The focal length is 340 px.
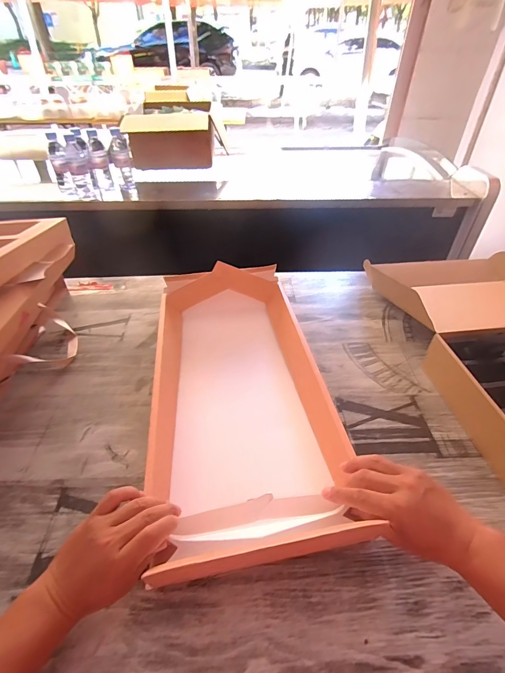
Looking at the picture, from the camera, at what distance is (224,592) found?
1.298 feet

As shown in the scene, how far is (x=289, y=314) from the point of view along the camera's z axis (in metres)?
0.690

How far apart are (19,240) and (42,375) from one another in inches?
9.73

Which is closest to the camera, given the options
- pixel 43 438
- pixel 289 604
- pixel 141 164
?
pixel 289 604

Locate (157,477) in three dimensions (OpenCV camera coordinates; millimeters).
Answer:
(-127, 188, 455)

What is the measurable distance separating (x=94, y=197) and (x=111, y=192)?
6.2 cm

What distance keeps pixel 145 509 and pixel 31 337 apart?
53.6cm

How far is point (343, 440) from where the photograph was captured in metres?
0.482

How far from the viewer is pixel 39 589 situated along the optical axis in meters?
0.342

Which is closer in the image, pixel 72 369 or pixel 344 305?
pixel 72 369

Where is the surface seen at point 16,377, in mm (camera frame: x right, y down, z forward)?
(-441, 77, 638)

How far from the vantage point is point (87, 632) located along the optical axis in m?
0.371

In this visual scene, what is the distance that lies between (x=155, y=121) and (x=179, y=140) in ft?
0.332

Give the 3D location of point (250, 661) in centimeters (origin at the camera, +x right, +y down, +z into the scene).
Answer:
(-0.2, 33.6, 35.2)

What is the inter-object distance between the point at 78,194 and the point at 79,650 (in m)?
1.193

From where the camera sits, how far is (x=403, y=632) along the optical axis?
37.1 cm

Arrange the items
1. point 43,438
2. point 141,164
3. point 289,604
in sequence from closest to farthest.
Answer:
point 289,604 < point 43,438 < point 141,164

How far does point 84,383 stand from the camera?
633 millimetres

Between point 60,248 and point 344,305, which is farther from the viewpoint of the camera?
point 344,305

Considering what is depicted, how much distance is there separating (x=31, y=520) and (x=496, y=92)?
2.492 m

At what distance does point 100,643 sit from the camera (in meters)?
0.364

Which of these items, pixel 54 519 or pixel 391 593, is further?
pixel 54 519

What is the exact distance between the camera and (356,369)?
663 millimetres
